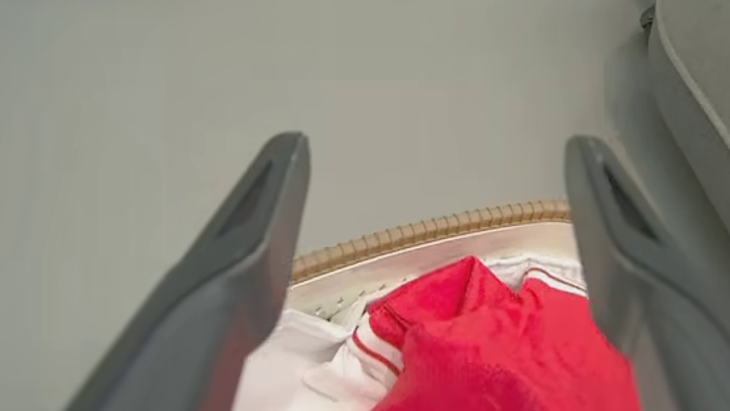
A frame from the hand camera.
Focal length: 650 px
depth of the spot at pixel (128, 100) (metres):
0.513
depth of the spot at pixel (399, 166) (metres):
0.528
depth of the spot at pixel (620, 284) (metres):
0.081
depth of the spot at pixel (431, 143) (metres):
0.544
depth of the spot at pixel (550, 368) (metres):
0.316
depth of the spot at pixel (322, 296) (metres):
0.334
